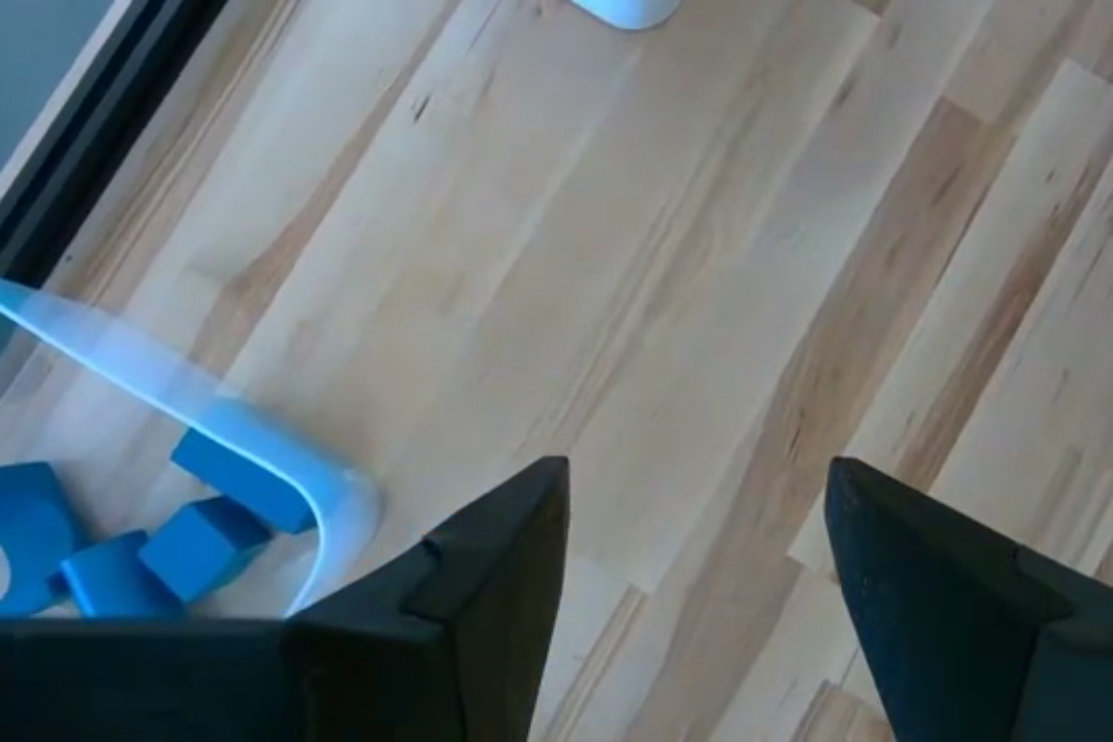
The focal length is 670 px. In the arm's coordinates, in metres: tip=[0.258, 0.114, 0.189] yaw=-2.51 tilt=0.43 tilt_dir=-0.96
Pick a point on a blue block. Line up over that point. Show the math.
Blue block: at (212, 537)
Where the gripper would land: (665, 453)
Error right in the image ≈ -0.187 m
Error up in the image ≈ -0.033 m
Image right, in the arm's axes = (cos(yaw), sin(yaw)) = (cos(-2.51), sin(-2.51)) = (-0.807, -0.590)
Image up, in the arm's axes = (-sin(yaw), cos(yaw)) = (0.590, -0.807)
Move = error right · image right + error up · image up = -0.187 · (-0.807, -0.590) + (-0.033) · (0.590, -0.807) = (0.131, 0.137) m
Goal = tip + move = (0.258, 0.114) + (0.131, 0.137) = (0.389, 0.251) m
Length of the move = √(0.131² + 0.137²) = 0.190 m
Already lined up (within 0.02 m)? 0.190 ≥ 0.02, so no
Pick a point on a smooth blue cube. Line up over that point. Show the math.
Smooth blue cube: at (224, 471)
Where the gripper would land: (665, 453)
Error right in the image ≈ -0.187 m
Error up in the image ≈ -0.006 m
Image right, in the arm's axes = (cos(yaw), sin(yaw)) = (cos(-2.51), sin(-2.51)) = (-0.807, -0.590)
Image up, in the arm's axes = (-sin(yaw), cos(yaw)) = (0.590, -0.807)
Move = error right · image right + error up · image up = -0.187 · (-0.807, -0.590) + (-0.006) · (0.590, -0.807) = (0.147, 0.115) m
Goal = tip + move = (0.258, 0.114) + (0.147, 0.115) = (0.405, 0.229) m
Length of the move = √(0.147² + 0.115²) = 0.187 m
Already lined up (within 0.02 m)? 0.187 ≥ 0.02, so no
